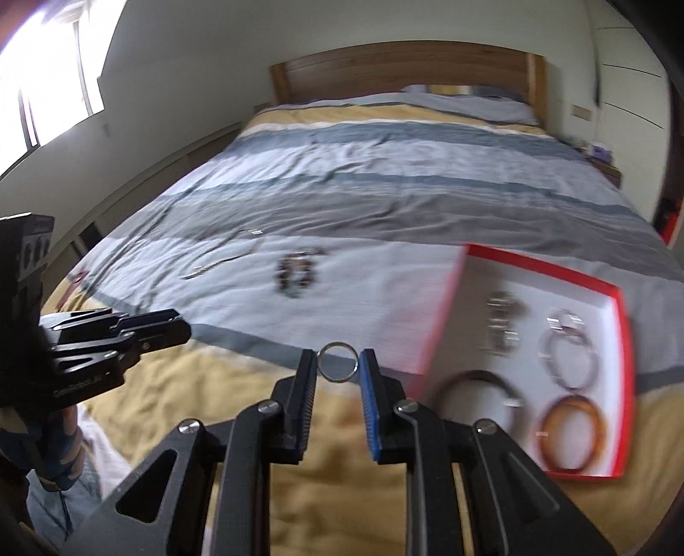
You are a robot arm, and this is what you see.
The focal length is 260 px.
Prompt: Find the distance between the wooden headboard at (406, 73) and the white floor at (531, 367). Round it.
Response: 172 cm

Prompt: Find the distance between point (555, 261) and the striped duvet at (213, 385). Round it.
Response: 43 cm

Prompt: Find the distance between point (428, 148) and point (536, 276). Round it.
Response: 58 cm

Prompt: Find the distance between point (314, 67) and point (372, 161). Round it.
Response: 139 cm

